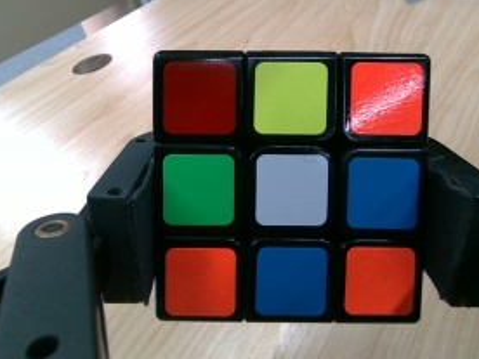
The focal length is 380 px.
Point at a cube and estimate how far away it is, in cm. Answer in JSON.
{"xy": [290, 184], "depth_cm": 8.0}
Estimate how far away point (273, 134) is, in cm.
8.0
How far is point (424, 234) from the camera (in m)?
0.081
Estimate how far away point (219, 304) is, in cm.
8.3
